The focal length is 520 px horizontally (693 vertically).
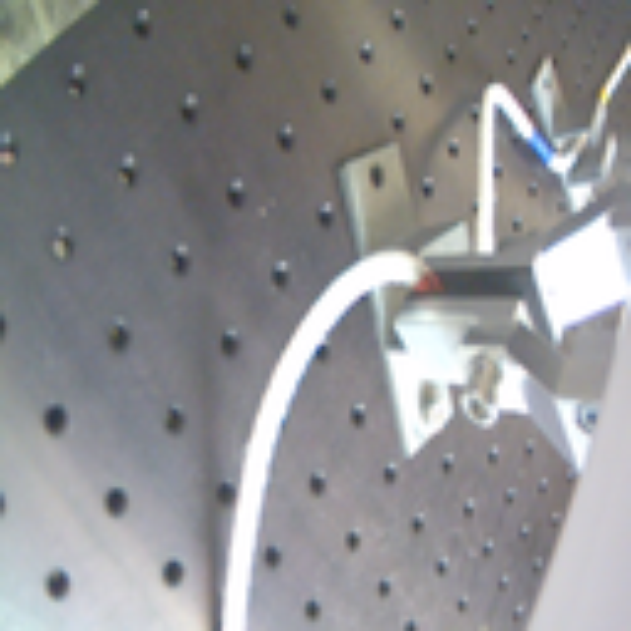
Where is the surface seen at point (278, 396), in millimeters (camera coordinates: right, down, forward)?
(-9, 15, 138)

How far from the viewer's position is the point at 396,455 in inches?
7.93

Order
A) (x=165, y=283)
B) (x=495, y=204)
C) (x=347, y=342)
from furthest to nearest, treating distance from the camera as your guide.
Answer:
(x=495, y=204)
(x=347, y=342)
(x=165, y=283)

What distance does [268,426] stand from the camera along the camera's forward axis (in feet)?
0.451

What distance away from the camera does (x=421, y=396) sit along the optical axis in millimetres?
207

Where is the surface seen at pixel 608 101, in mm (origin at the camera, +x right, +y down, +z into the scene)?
(225, -124, 345)

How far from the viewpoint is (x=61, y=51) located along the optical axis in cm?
12.9

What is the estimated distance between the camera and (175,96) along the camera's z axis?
150mm

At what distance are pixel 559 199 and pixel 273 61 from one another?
198 millimetres

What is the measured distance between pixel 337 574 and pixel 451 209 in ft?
0.411

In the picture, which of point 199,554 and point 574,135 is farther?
point 574,135

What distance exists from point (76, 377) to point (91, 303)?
16mm

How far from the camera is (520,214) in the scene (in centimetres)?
25.8

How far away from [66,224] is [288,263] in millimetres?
72

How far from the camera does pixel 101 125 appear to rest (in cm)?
13.6

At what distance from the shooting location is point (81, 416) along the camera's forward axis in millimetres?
132

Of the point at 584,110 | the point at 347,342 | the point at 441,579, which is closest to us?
the point at 347,342

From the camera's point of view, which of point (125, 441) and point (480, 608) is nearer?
point (125, 441)

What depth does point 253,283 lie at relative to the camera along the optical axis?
6.50 inches

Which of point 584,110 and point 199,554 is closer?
point 199,554

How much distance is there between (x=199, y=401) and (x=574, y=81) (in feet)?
0.967

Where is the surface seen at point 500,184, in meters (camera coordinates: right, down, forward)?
(0.094, -0.051, 0.248)
